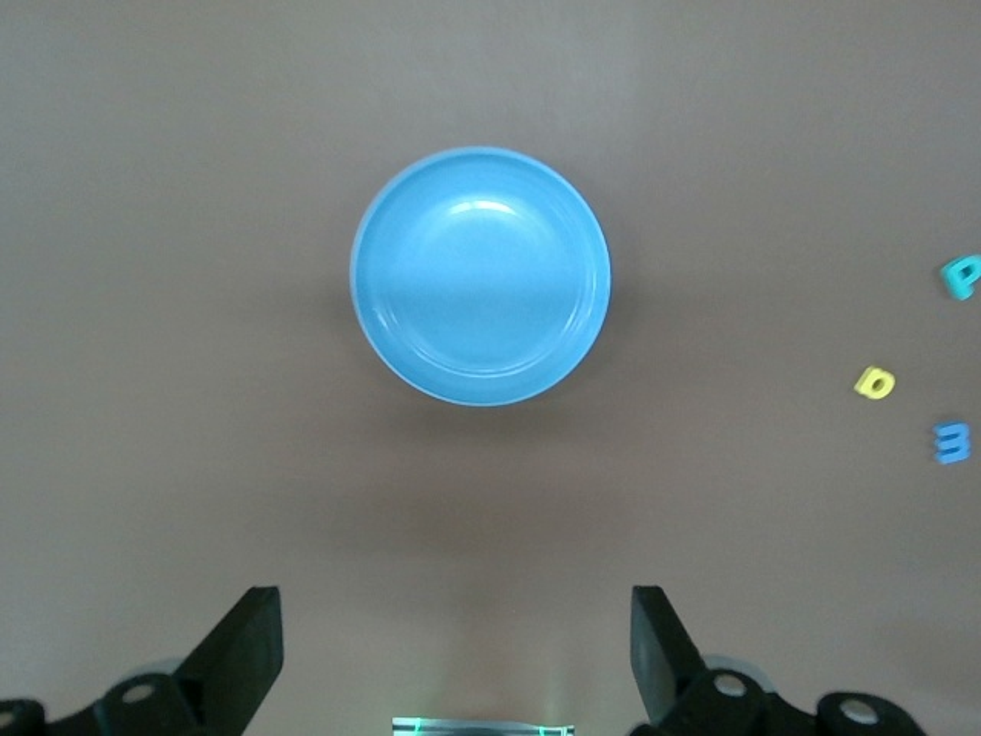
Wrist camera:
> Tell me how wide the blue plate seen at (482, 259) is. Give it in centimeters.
19.7 centimeters.
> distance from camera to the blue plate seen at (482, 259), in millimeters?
466 millimeters.
